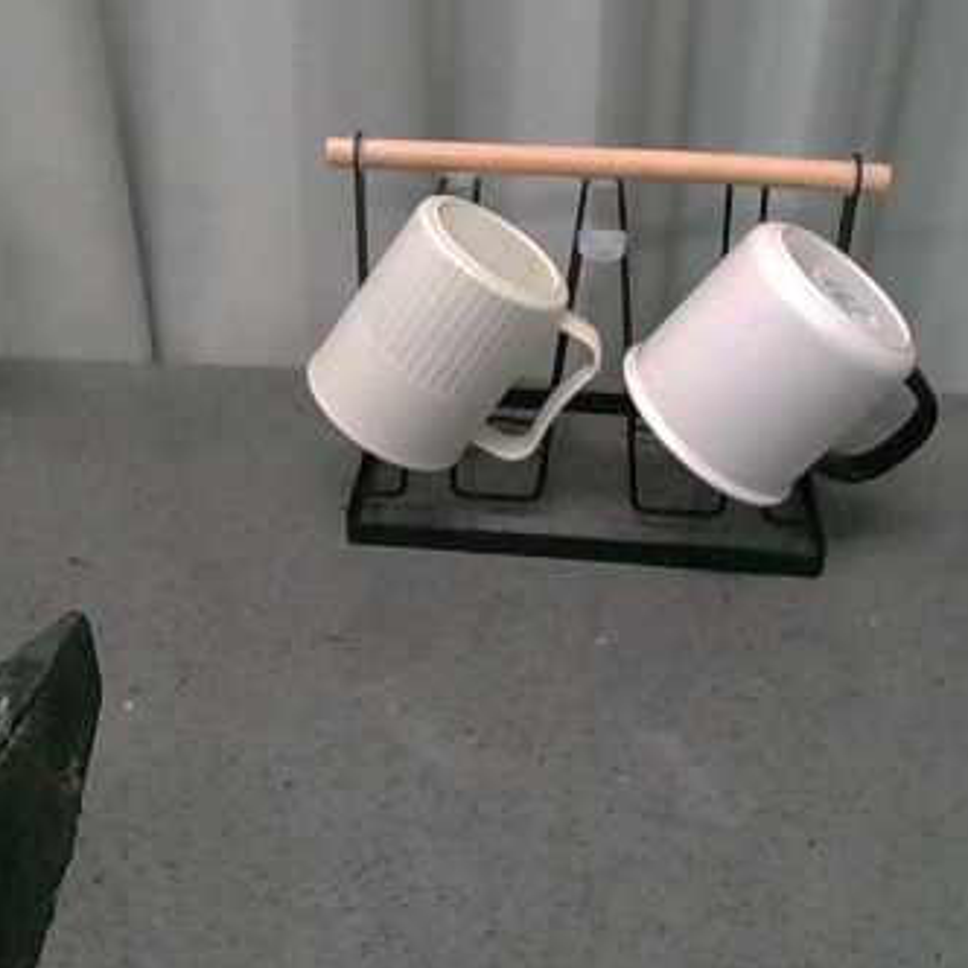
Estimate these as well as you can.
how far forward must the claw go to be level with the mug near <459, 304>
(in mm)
approx. 349 millimeters
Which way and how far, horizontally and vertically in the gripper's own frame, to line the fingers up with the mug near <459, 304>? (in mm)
8 millimeters to the left / 139 millimeters down
